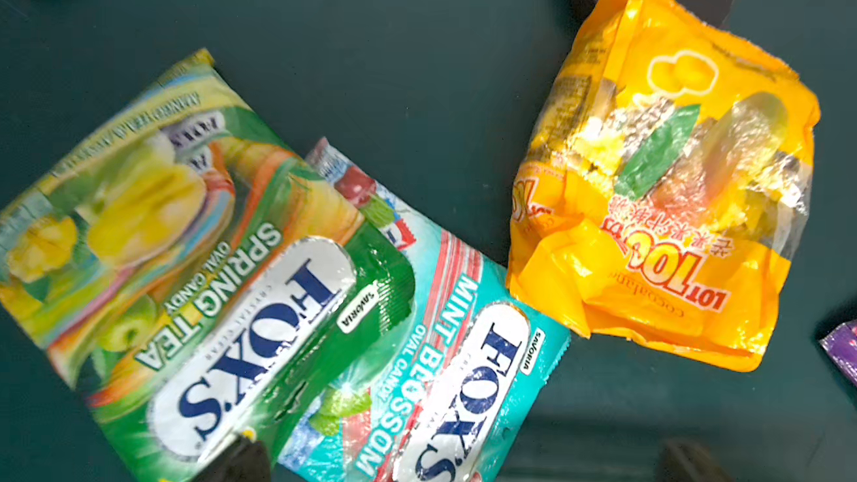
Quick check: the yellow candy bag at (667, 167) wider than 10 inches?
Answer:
No.
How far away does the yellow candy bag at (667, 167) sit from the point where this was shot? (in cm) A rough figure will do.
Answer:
22
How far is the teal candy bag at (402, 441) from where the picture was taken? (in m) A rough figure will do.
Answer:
0.20
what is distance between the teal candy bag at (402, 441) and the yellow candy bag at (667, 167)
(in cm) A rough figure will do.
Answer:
18
